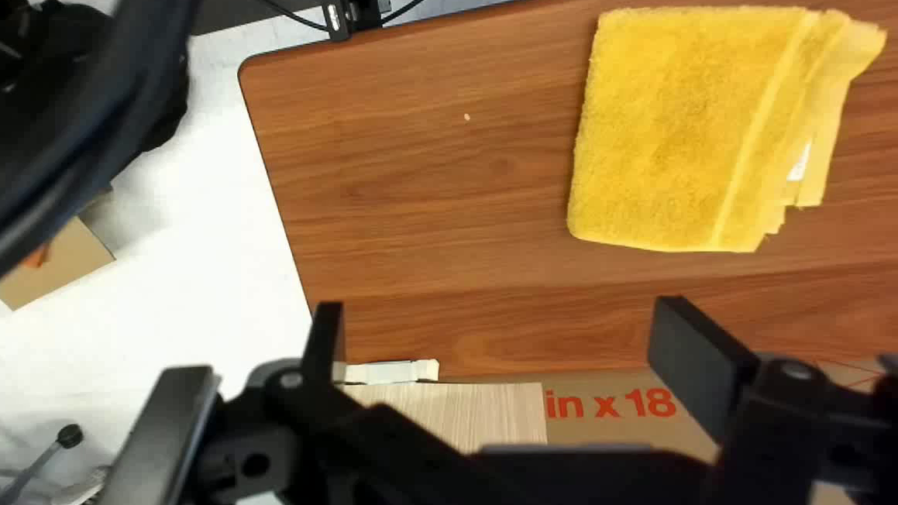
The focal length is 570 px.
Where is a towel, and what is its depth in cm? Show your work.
Position in the image: (717, 86)
Opposite edges: (583, 112), (834, 140)
Size in the image = √((834 - 583)² + (140 - 112)²) = 253 px
Physical size ≈ 18.6 cm
Distance from the camera = focal length × physical size / size in the image = 570 × 18.6 / 253 = 41.9 cm
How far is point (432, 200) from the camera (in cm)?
51.7
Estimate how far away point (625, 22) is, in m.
0.415
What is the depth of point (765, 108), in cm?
42.6
